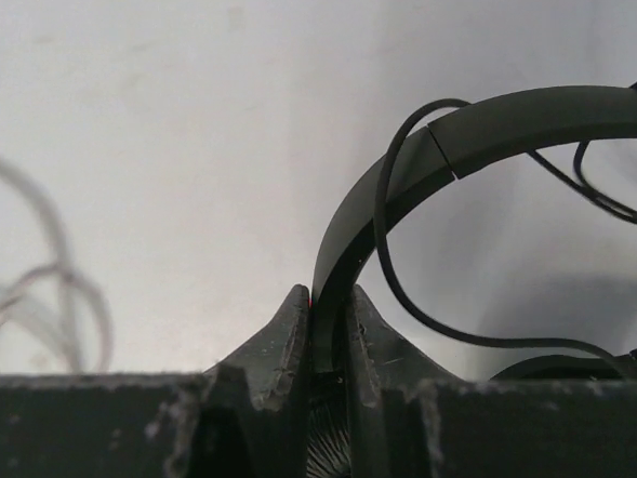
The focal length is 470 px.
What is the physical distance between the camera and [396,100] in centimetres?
20.5

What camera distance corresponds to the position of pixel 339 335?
0.407 feet

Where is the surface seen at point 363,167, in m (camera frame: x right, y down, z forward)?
(0.021, -0.033, 0.215)

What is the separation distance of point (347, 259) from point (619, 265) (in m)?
0.15

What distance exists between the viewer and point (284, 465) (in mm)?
63

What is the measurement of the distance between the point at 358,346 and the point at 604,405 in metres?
0.06

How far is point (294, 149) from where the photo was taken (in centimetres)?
22.1

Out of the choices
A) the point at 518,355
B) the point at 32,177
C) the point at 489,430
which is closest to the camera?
the point at 489,430

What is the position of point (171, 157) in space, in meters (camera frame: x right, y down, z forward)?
(-0.074, -0.041, 0.237)

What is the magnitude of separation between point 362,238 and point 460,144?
0.03m

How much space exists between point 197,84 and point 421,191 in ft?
0.53

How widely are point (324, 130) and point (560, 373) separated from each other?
152 millimetres

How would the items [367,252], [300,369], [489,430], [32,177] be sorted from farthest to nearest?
[32,177]
[367,252]
[300,369]
[489,430]

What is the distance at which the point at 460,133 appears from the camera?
0.342ft

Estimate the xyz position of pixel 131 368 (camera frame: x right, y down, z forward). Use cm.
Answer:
(-11.0, 7.6, 27.5)

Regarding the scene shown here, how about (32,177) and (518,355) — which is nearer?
(518,355)

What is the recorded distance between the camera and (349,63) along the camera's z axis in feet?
0.67

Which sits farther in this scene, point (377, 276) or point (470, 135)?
point (377, 276)

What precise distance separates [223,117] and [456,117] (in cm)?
14.3

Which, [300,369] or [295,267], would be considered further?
[295,267]

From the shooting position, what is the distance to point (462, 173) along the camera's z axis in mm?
99

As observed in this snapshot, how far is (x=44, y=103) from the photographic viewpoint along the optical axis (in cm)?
24.7

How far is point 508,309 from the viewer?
0.705 feet
